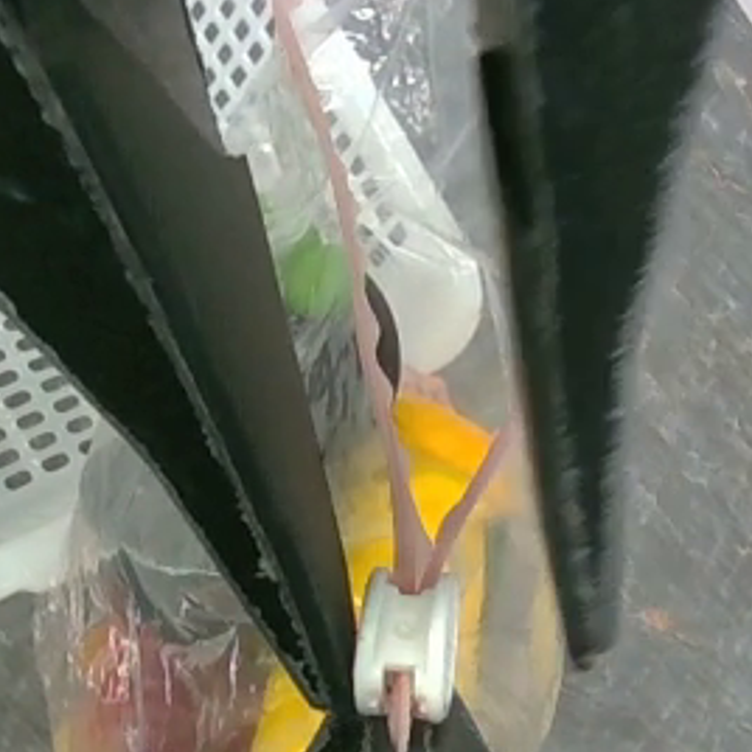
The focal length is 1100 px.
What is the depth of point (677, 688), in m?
0.530
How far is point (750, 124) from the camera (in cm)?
66.6
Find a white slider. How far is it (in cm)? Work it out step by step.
Pixel: (408, 641)
Opposite edges: (358, 643), (456, 650)
Size in the image = √((456 − 358)² + (650 − 643)²) = 98 px
Actual size ≈ 1.1 cm
Depth = focal length × actual size ÷ size in the image = 1100 × 1.1 ÷ 98 = 12.3 cm
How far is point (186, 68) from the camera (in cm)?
9.8
